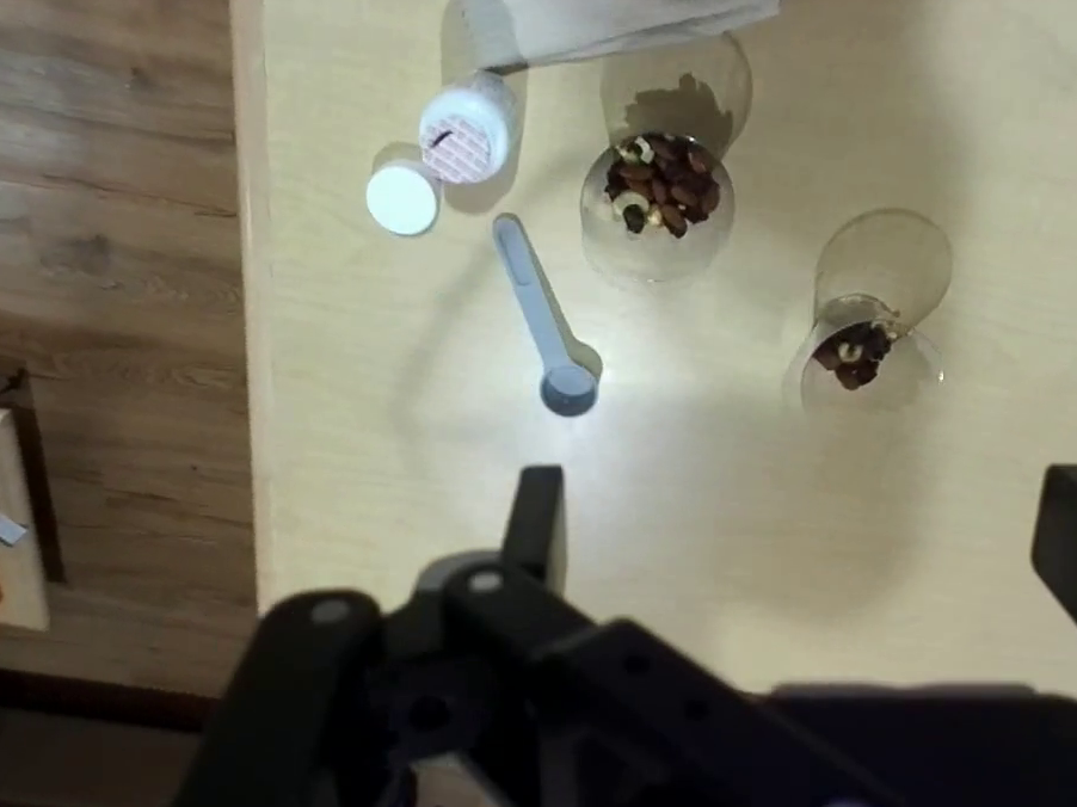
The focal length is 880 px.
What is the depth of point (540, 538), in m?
0.129
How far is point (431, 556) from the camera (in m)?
0.720
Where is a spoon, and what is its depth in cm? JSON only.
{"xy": [533, 295], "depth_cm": 58.7}
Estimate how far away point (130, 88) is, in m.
1.274
